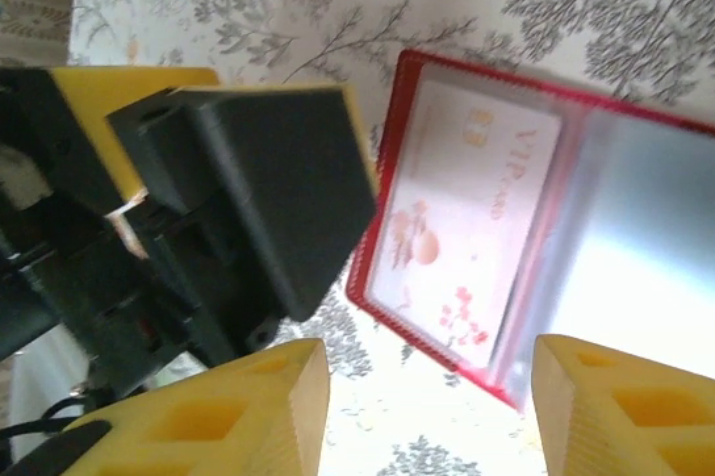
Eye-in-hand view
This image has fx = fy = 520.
* **physical length of the card:** 9.3 cm.
* **depth of the card:** 17.9 cm.
